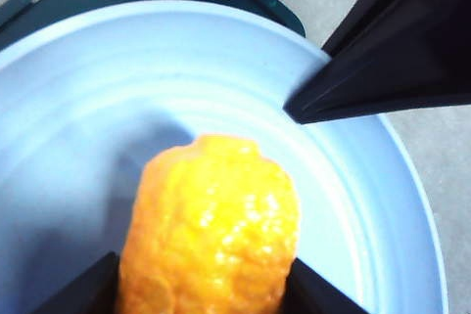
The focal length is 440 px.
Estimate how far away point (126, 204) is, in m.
0.17
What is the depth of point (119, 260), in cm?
11.5
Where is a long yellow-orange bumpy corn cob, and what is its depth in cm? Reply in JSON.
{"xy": [209, 250], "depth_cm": 9.2}
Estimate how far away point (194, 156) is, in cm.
10.6
